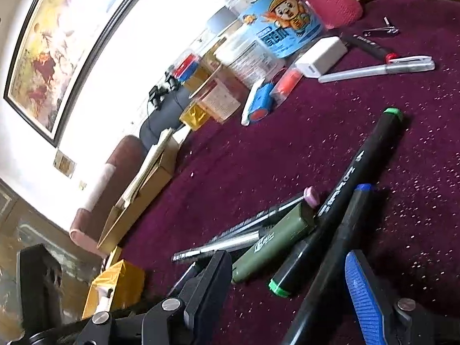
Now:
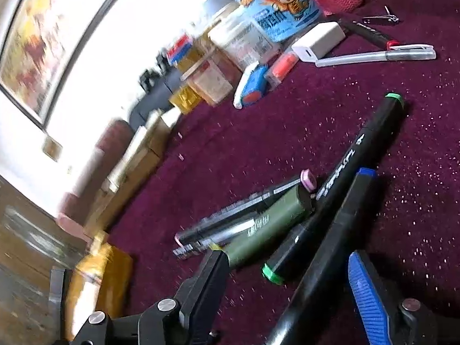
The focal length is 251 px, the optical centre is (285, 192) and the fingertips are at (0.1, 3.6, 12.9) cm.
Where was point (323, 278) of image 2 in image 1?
[327, 291]
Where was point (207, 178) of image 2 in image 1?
[216, 196]
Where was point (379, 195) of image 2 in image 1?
[378, 210]
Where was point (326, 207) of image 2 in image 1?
[327, 223]
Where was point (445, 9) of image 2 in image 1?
[443, 18]
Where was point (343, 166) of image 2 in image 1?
[343, 182]
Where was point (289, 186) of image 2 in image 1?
[294, 203]
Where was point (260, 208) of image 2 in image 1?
[265, 224]
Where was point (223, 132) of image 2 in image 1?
[232, 149]
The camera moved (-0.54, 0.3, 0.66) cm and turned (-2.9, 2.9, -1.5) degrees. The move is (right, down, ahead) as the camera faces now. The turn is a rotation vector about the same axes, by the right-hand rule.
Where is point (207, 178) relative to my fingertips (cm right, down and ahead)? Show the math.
Match in image 1: (216, 196)
Lens distortion: small
With the camera's turn undone = (216, 196) rotated by (2.9, -2.9, 1.5) degrees = (202, 181)
Shift in x = 202 - 207 = -5 px, too small to triangulate
Estimated depth ≈ 27.4 cm
Right of the camera ≈ -8.8 cm
Down from the camera ≈ -1.5 cm
From the fingertips = (right, down, depth) - fingertips = (-8.8, -1.5, 27.4) - (0.1, 3.6, 12.9) = (-8.9, -5.1, 14.5) cm
Between the fingers? no
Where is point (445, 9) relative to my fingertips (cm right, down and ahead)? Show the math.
Match in image 1: (443, 18)
Lens distortion: too large to triangulate
Estimated depth ≈ 15.4 cm
Right of the camera ≈ 15.4 cm
Down from the camera ≈ -17.5 cm
From the fingertips = (right, down, depth) - fingertips = (15.4, -17.5, 15.4) - (0.1, 3.6, 12.9) = (15.3, -21.1, 2.5) cm
Between the fingers? no
